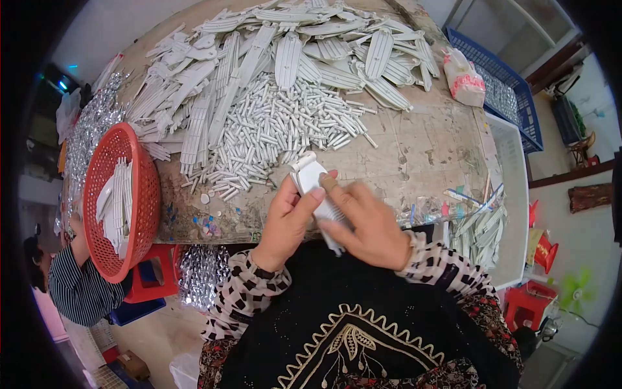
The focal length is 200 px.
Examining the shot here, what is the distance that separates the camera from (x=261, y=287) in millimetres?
244

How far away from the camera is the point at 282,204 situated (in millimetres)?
244

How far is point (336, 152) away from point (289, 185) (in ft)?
0.539

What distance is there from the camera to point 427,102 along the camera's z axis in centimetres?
40.3

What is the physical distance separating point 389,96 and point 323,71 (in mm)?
154

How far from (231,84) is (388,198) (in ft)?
1.312

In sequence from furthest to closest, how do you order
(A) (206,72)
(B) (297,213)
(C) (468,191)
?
(C) (468,191), (A) (206,72), (B) (297,213)

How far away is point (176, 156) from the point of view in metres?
0.403

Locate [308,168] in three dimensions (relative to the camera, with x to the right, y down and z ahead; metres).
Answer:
(-0.020, -0.034, 0.244)

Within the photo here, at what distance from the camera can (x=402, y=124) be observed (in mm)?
393

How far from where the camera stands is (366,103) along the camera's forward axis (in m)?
0.399

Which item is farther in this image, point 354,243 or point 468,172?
point 468,172

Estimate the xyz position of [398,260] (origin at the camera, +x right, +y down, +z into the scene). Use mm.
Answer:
(99, 87, 245)

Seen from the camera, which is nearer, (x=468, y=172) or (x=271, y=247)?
(x=271, y=247)

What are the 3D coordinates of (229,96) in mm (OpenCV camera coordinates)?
(-200, -208, 343)

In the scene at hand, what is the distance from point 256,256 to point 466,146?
50.5 cm

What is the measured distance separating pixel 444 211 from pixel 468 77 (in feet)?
1.106

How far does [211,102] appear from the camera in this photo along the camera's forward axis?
366 mm

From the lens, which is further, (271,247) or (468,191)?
(468,191)

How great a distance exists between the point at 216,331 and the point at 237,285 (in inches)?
3.92

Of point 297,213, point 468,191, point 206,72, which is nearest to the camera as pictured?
point 297,213

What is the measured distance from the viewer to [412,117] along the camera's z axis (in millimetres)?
395

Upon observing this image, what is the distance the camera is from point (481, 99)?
0.357 meters
